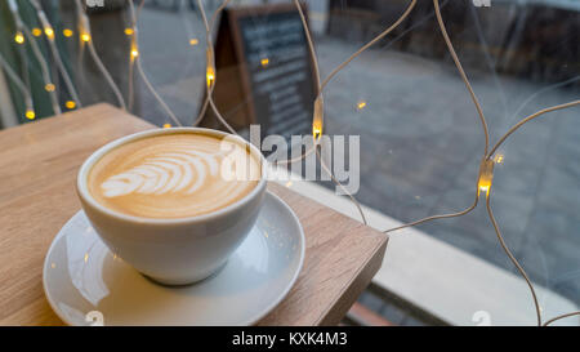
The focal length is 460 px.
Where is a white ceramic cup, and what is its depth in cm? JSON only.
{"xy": [173, 235], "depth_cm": 23.3}
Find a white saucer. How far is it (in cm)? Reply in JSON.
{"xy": [159, 304], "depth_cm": 26.2}
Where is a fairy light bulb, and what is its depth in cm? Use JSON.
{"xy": [317, 119], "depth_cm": 36.1}
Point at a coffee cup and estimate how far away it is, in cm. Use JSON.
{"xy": [174, 200], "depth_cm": 25.9}
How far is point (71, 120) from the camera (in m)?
0.462
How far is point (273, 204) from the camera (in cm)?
32.7
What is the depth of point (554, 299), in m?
0.424
